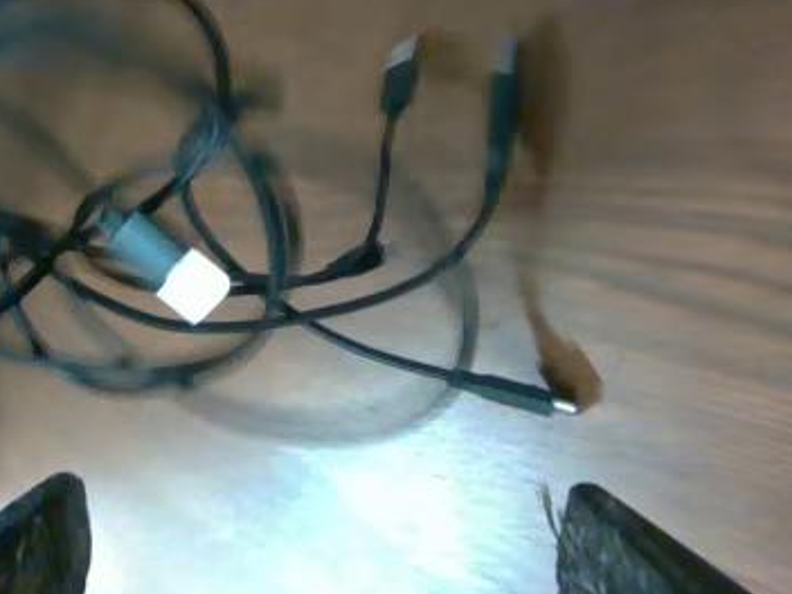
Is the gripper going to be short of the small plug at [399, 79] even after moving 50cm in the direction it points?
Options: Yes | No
No
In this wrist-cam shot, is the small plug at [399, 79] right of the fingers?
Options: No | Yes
Yes
